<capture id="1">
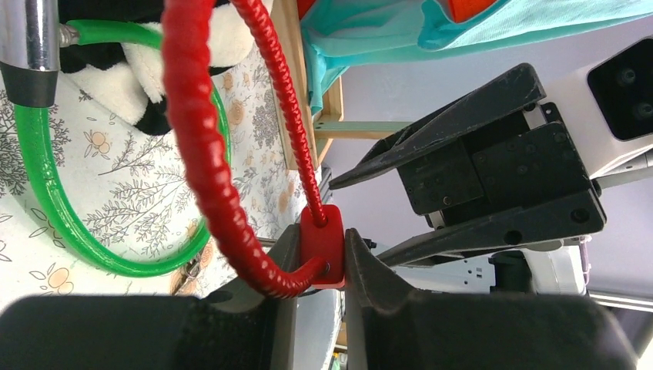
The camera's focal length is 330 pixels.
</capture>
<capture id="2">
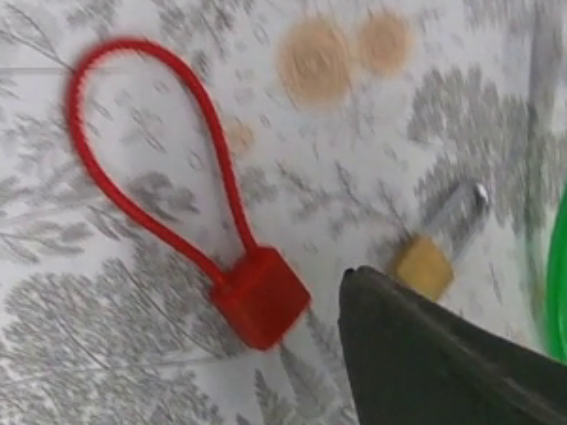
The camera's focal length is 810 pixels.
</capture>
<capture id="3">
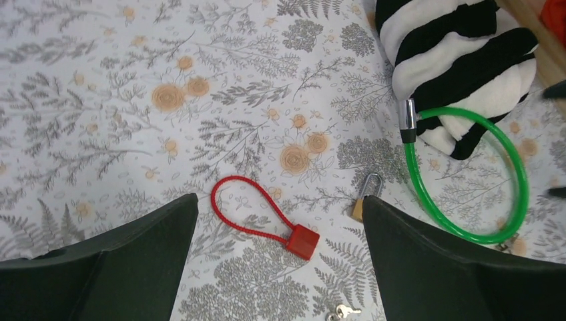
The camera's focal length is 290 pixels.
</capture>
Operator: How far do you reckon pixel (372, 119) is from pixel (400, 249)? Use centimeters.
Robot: 34.6 cm
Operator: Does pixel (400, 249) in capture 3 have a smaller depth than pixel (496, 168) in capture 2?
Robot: Yes
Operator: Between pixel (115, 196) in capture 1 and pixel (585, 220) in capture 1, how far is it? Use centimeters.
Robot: 30.1 cm
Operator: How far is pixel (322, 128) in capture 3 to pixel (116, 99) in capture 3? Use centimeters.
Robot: 26.8 cm
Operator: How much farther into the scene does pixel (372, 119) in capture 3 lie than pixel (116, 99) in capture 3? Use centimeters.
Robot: 6.9 cm
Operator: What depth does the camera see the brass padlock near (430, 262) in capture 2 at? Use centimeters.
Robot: 40.2 cm
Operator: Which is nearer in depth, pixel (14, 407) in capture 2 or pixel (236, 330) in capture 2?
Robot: Pixel (14, 407) in capture 2
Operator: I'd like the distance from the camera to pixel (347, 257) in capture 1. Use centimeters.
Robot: 11.5 cm
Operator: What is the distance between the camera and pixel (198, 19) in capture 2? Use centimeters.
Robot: 33.2 cm
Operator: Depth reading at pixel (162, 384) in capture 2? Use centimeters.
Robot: 33.6 cm
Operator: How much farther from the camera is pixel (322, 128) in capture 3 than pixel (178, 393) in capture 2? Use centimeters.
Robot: 6.2 cm
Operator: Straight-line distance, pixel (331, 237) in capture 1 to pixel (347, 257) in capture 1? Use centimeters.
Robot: 1.9 cm
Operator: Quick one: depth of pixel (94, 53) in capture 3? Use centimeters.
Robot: 36.3 cm
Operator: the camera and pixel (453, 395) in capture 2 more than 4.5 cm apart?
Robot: Yes
